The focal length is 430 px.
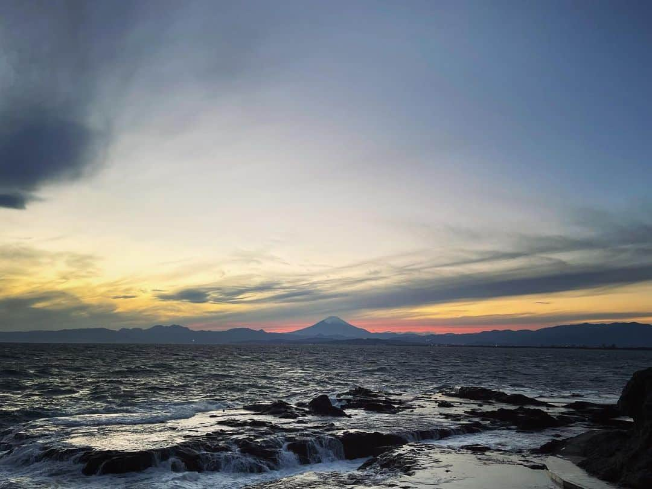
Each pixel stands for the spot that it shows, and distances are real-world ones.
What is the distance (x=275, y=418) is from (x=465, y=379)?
4684cm

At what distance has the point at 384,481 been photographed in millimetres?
17078

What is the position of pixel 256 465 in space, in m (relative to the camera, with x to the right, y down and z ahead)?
(-3.37, 10.76, 21.22)

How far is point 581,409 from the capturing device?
119ft

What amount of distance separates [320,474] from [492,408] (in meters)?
24.1

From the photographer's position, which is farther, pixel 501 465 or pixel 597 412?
pixel 597 412

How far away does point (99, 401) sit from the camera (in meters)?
39.1

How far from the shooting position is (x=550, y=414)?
34.2m

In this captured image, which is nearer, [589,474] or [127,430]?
[589,474]

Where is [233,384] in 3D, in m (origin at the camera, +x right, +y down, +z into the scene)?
(-11.94, 18.01, 56.06)

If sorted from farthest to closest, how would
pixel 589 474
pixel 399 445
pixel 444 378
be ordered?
pixel 444 378 > pixel 399 445 > pixel 589 474

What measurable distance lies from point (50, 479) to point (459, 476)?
57.0ft

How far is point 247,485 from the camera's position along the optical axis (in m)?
18.8

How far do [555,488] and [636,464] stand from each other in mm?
2850

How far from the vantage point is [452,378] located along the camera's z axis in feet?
236

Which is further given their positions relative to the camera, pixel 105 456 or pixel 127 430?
pixel 127 430

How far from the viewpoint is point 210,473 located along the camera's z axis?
20500 mm

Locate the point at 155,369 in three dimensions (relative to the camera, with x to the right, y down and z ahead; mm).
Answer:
(-29335, 21547, 74812)

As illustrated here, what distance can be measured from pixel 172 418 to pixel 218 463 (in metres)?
13.1

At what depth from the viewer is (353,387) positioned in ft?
183

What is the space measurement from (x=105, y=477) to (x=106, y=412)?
17337 mm

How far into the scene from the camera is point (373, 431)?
26.5m

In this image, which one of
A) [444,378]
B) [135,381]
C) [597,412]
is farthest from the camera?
[444,378]
